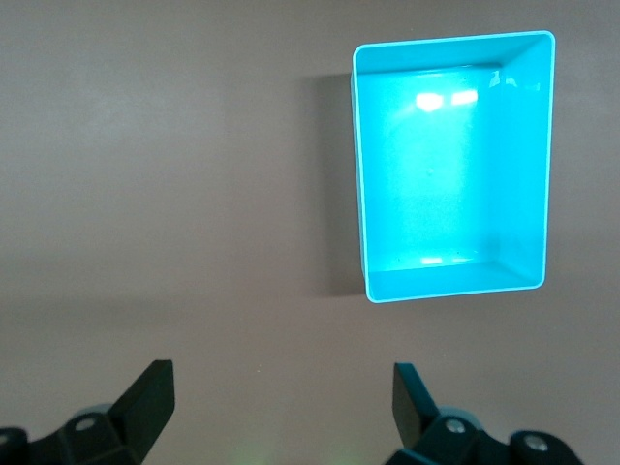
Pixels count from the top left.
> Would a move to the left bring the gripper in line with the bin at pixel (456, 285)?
no
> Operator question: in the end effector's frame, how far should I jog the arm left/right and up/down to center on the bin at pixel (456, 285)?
8.7 inches to the right, 2.2 inches down
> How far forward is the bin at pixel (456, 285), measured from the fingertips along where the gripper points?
14.3 inches
